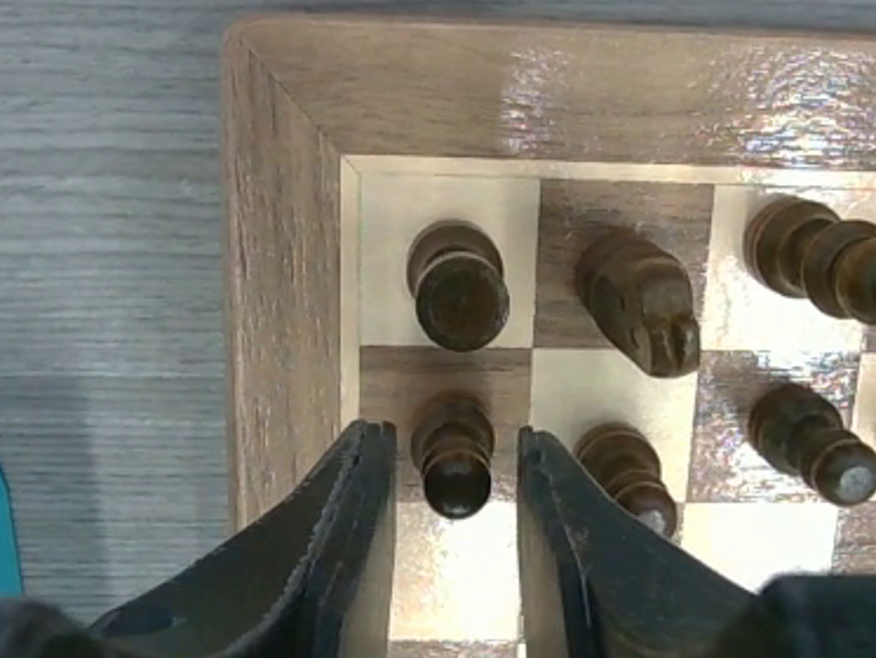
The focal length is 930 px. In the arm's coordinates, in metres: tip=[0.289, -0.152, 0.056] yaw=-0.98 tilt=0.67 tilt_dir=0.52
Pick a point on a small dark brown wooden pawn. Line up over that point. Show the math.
Small dark brown wooden pawn: at (621, 461)
Where the gripper would land: (453, 451)
Gap right in the image ≈ 0.029 m
Gap up in the image ≈ -0.005 m
Image right, in the arm's axes = (cos(yaw), sin(yaw)) = (cos(-0.98), sin(-0.98)) = (0.557, -0.830)
Image up, in the arm's axes = (-sin(yaw), cos(yaw)) = (0.830, 0.557)
Move = gap right × image right + gap up × image up = 0.029 × (0.557, -0.830) + (-0.005) × (0.830, 0.557) = (0.012, -0.027) m
Target = tip + move = (0.289, -0.152) + (0.012, -0.027) = (0.301, -0.179) m
Distance to move = √(0.012² + (-0.027)²) = 0.030 m
Lined up to begin with (within 0.02 m)? 0.030 ≥ 0.02, so no
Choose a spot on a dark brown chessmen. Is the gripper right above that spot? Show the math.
Dark brown chessmen: at (630, 280)
Where the gripper would land: (453, 451)
Gap right in the image ≈ 0.024 m
Gap up in the image ≈ 0.029 m
Image right, in the arm's axes = (cos(yaw), sin(yaw)) = (cos(-0.98), sin(-0.98)) = (0.557, -0.830)
Image up, in the arm's axes = (-sin(yaw), cos(yaw)) = (0.830, 0.557)
Move = gap right × image right + gap up × image up = 0.024 × (0.557, -0.830) + 0.029 × (0.830, 0.557) = (0.037, -0.004) m
Target = tip + move = (0.289, -0.152) + (0.037, -0.004) = (0.326, -0.156) m
Distance to move = √(0.037² + (-0.004)²) = 0.037 m
Lined up (within 0.02 m)? 0.037 ≥ 0.02, so no
